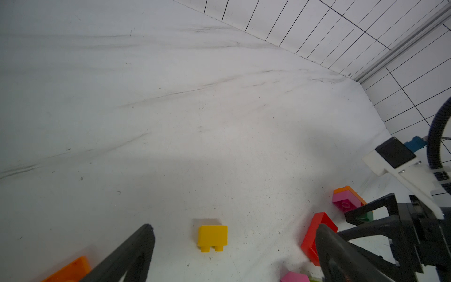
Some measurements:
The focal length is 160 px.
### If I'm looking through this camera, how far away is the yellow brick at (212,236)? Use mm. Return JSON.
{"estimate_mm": 176}

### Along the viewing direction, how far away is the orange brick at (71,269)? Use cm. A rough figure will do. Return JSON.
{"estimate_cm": 13}

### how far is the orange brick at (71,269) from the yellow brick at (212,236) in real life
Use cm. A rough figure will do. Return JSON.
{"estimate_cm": 12}

